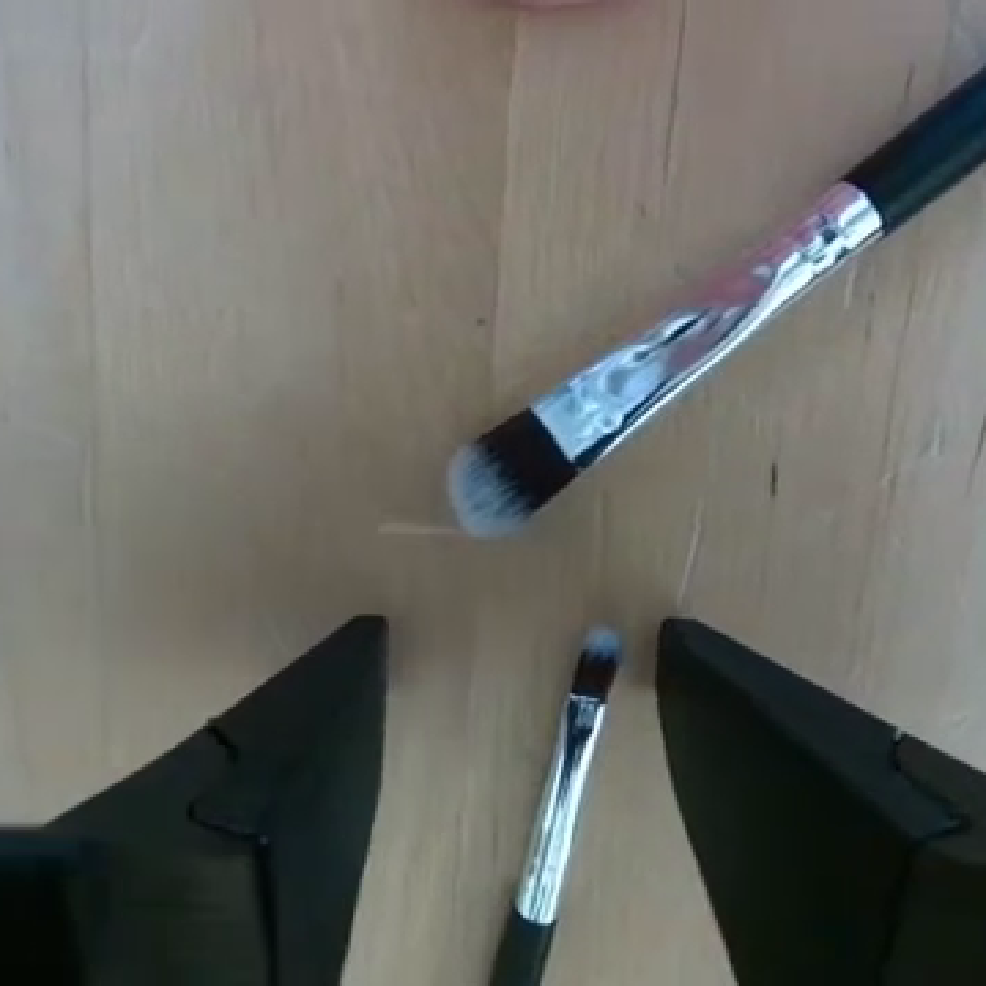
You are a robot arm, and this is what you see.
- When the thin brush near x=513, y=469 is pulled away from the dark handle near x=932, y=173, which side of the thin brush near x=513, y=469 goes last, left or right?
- right
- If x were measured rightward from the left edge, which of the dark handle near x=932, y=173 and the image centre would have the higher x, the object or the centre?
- the object
